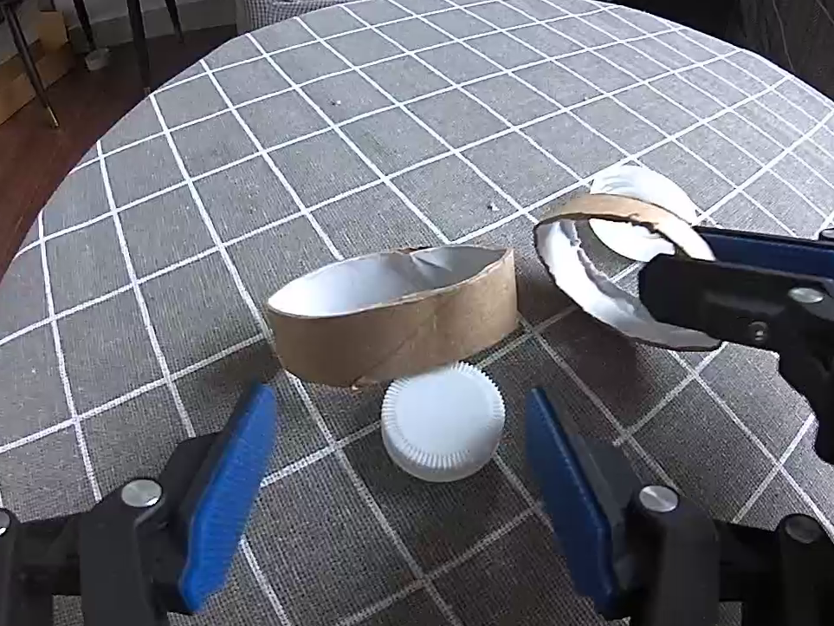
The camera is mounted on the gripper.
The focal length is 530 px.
Operator: Give a pixel on a white cap, and its distance along the optical axis in centimeters.
Robot: 442,432, 12.2 cm
Operator: Find the grey checked table and give the pixel.
Robot: 453,89
